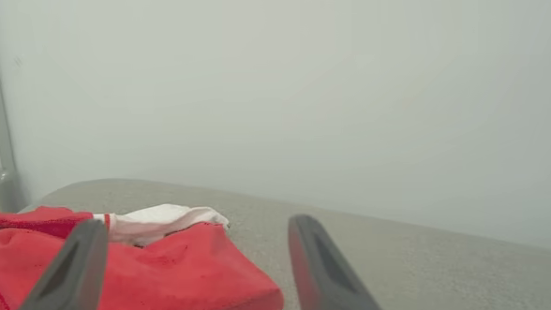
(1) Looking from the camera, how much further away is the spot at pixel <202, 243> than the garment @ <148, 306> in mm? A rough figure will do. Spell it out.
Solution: Seventy-eight millimetres
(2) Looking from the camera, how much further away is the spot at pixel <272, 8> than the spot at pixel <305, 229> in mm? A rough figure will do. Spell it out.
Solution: Five hundred millimetres
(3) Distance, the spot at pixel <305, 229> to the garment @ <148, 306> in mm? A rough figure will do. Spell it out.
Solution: One hundred seventy-nine millimetres
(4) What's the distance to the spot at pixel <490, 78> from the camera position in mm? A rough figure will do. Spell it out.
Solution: Five hundred seventy-nine millimetres
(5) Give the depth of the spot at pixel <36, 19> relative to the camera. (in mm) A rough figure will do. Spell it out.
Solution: Six hundred sixty-four millimetres
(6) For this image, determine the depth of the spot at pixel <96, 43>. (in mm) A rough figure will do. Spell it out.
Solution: Six hundred fifty-nine millimetres
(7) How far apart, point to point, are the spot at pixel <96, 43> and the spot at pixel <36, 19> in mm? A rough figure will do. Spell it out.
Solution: One hundred five millimetres
